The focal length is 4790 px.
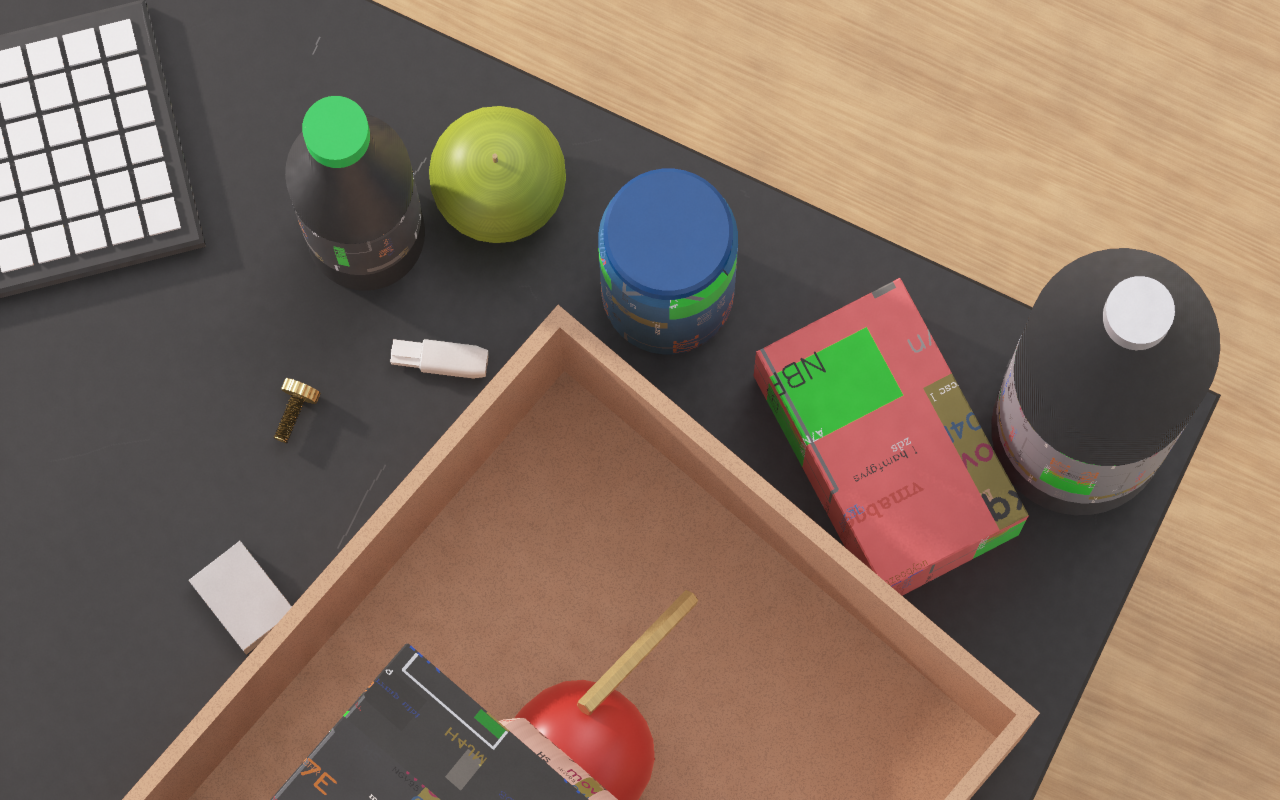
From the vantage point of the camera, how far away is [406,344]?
7.863 feet

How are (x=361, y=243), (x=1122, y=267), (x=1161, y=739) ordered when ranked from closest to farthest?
1. (x=1122, y=267)
2. (x=361, y=243)
3. (x=1161, y=739)

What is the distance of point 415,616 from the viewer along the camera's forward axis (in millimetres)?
2380

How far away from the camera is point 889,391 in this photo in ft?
7.654

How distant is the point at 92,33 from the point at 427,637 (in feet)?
1.148

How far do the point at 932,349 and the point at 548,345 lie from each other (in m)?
0.191

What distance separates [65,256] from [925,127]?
34.37 inches

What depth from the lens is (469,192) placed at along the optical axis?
92.95 inches

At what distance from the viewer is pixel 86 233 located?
7.875 feet

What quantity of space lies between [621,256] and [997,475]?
0.219m

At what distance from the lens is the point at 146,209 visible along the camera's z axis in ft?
7.881

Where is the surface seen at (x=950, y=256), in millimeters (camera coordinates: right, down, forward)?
(202, -93, 3110)

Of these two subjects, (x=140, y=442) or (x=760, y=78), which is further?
(x=760, y=78)

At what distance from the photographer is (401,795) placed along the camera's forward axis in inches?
83.03

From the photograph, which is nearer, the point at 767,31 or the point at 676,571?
the point at 676,571

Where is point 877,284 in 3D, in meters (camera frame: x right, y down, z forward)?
(0.120, -0.058, 2.411)

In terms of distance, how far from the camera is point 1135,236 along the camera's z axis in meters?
3.112

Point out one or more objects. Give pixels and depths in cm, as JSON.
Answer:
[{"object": "block", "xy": [241, 596], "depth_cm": 236.8}]
